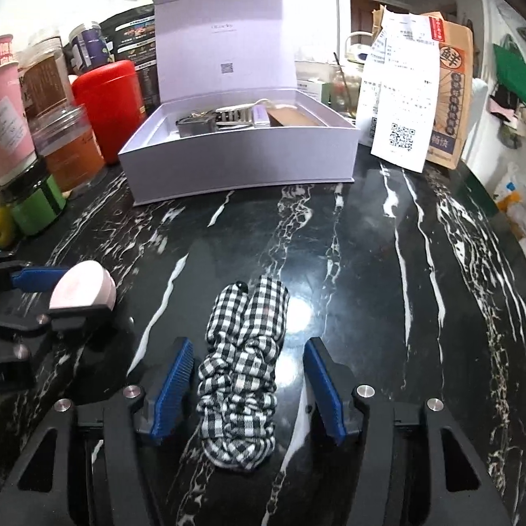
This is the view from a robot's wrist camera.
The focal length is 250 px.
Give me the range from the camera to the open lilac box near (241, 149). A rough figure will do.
about 20cm
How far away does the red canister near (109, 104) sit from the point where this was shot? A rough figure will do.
about 24cm
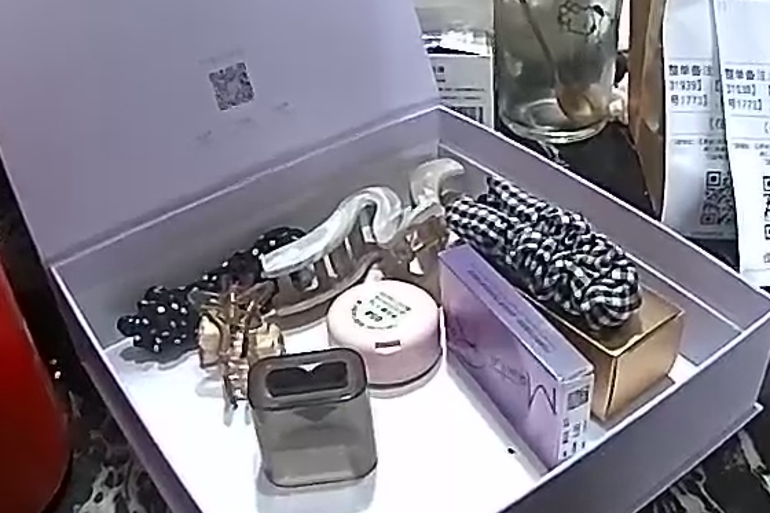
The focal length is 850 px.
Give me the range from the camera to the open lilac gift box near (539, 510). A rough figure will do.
about 26cm
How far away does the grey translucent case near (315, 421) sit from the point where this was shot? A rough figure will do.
about 31cm
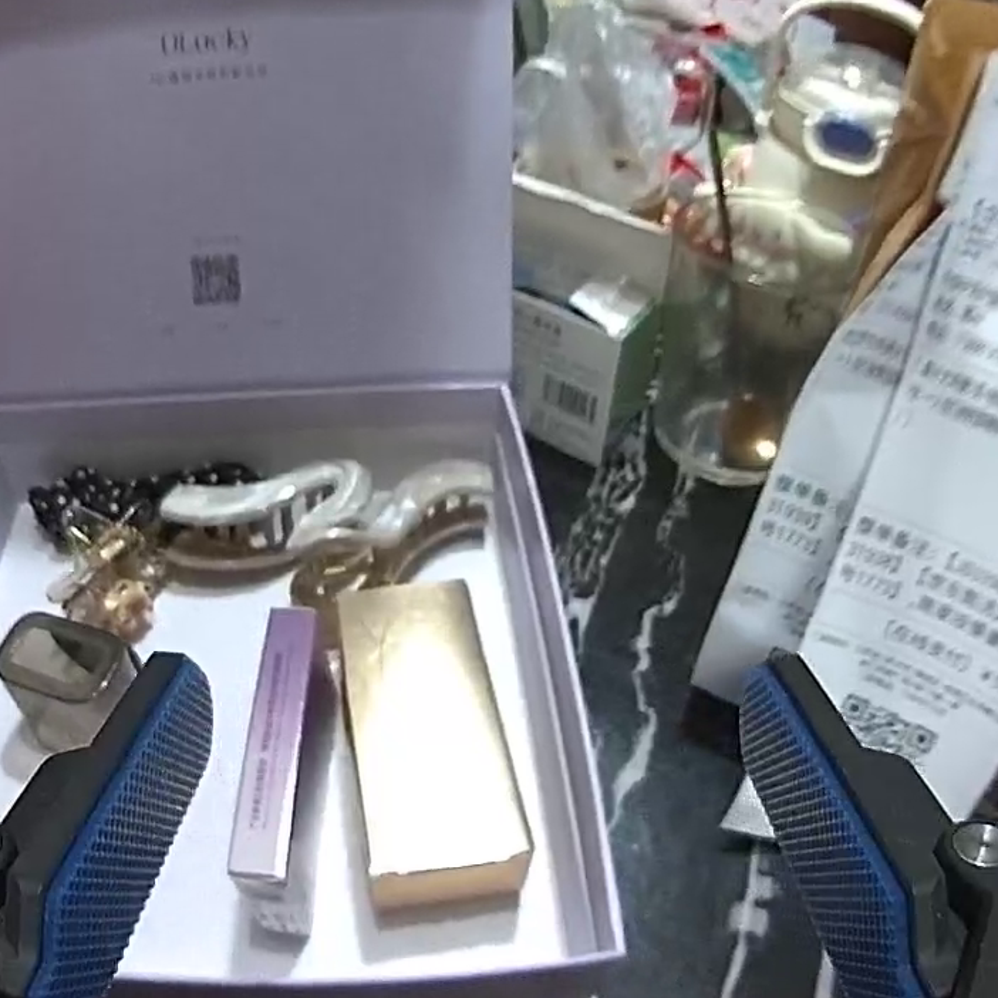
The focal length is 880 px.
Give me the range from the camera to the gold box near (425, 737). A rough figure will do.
about 24cm
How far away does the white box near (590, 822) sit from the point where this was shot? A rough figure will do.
about 21cm
